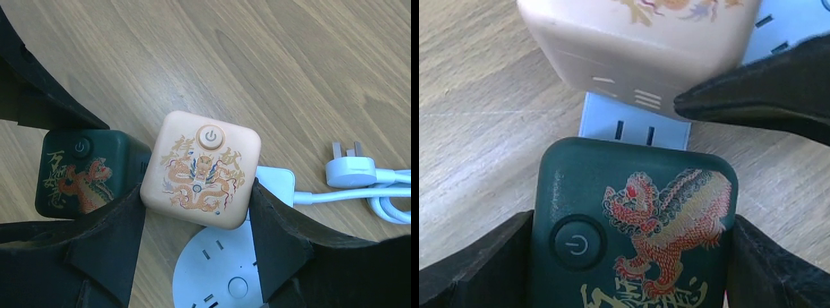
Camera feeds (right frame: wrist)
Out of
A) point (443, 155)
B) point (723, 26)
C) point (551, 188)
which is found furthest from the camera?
point (443, 155)

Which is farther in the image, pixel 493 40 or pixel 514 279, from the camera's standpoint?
pixel 493 40

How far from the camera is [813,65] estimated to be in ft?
0.214

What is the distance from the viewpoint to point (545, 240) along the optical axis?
0.120m

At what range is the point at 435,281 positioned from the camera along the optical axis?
90 millimetres

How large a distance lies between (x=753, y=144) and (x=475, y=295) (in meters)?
0.153

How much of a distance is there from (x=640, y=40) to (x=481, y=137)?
0.123 metres

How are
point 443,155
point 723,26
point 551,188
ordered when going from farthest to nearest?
1. point 443,155
2. point 551,188
3. point 723,26

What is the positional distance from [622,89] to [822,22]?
101mm

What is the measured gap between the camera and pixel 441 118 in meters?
0.202

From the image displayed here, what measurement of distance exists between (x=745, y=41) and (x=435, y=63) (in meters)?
0.150

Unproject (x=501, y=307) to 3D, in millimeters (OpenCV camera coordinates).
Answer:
(-30, 38, 110)

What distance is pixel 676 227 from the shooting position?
0.394 feet

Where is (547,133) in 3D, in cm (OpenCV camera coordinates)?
(-3.5, -0.9, 20.4)

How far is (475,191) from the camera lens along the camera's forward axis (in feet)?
0.665

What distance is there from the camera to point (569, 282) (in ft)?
0.390

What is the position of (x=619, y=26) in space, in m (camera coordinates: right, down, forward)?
(-0.001, -0.029, 0.101)

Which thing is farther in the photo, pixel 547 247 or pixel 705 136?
pixel 705 136

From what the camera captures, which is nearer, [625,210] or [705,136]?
[625,210]

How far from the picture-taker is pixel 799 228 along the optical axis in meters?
0.211

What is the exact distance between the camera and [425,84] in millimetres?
201

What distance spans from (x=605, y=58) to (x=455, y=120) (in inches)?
4.56

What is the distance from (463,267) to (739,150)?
0.146 m
